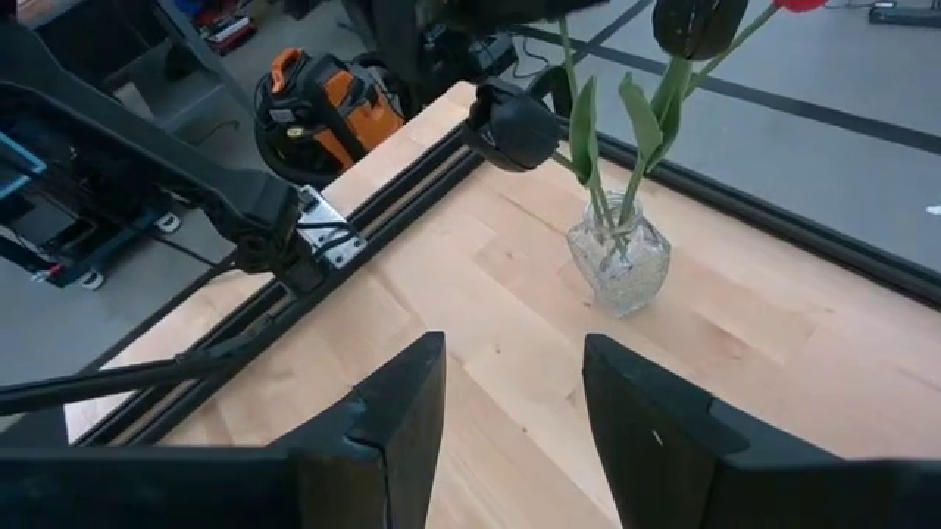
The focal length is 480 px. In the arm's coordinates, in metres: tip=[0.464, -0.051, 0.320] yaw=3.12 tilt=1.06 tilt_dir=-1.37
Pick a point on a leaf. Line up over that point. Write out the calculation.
Leaf: at (582, 134)
Spot straight below the gripper: below the picture
Gap right in the picture ≈ 0.023 m
Gap up in the picture ≈ 0.147 m
Picture right, in the arm's axes = (cos(yaw), sin(yaw)) = (cos(3.12), sin(3.12)) = (-1.000, 0.022)
Picture up, in the arm's axes = (-sin(yaw), cos(yaw)) = (-0.022, -1.000)
Move = gap right × picture right + gap up × picture up = 0.023 × (-1.000, 0.022) + 0.147 × (-0.022, -1.000) = (-0.026, -0.146) m
New position = tip + move = (0.464, -0.051) + (-0.026, -0.146) = (0.438, -0.197) m
Distance to move = √((-0.026)² + (-0.146)²) = 0.148 m
Lined up to begin with (within 0.02 m)? 0.148 ≥ 0.02, so no
